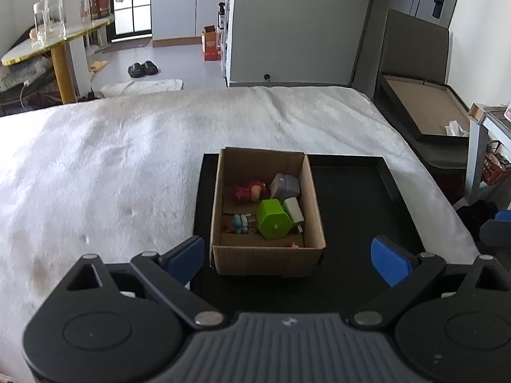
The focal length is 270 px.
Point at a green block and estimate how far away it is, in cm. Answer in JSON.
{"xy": [274, 223], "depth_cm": 41.9}
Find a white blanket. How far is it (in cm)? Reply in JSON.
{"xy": [100, 176], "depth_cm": 49.1}
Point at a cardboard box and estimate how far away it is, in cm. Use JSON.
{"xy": [234, 254], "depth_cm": 33.0}
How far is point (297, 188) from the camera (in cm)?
48.3
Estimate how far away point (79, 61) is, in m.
1.329
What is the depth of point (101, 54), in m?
2.232
